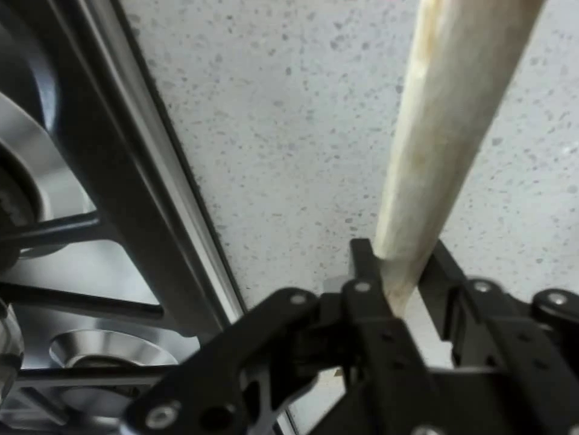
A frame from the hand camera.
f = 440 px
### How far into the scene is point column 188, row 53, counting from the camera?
6.6 in

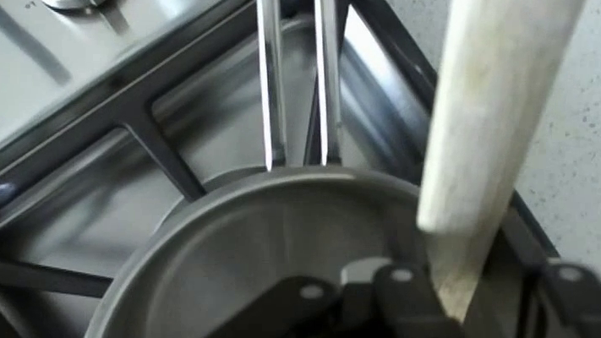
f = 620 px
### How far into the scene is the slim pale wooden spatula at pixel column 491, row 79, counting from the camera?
4.5 in

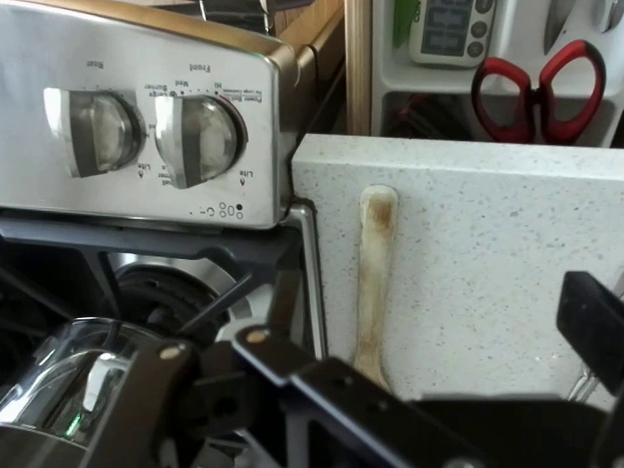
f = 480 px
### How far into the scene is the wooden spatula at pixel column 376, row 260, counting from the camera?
13.1 in

